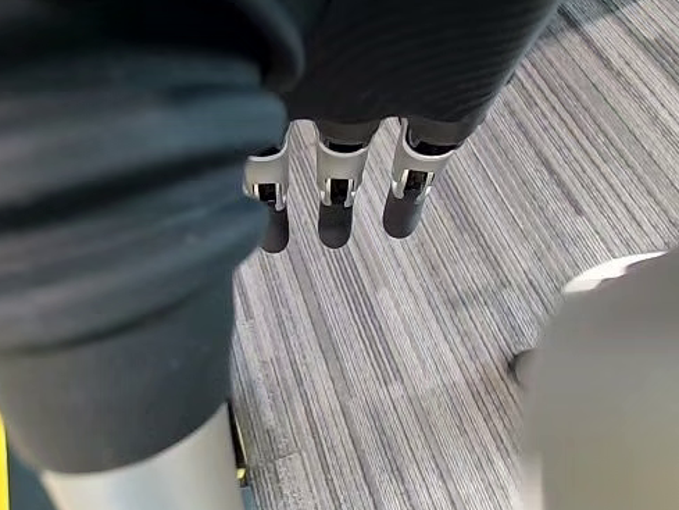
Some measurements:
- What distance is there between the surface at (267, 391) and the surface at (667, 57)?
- about 710 millimetres
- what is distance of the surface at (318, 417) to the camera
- about 594 millimetres
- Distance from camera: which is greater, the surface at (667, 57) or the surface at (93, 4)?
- the surface at (667, 57)
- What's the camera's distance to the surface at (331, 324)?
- about 625 millimetres
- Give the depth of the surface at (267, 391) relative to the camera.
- about 630 millimetres
